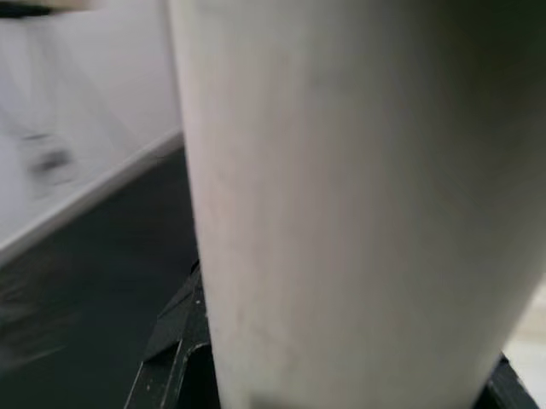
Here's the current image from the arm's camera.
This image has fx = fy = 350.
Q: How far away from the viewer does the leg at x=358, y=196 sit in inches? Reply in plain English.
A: 1.8 inches from the camera.
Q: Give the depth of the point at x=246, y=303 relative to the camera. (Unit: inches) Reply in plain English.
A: The camera is 2.3 inches from the point at x=246, y=303.
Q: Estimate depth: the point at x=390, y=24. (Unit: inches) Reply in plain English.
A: Approximately 1.5 inches.
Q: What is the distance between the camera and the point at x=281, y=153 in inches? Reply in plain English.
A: Close to 1.8 inches.
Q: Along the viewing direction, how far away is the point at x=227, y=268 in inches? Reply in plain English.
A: Estimated at 2.3 inches.
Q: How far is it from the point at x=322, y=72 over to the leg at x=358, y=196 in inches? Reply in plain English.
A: I'd say 0.6 inches.
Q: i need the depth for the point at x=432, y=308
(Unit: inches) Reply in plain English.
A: Looks like 2.1 inches.
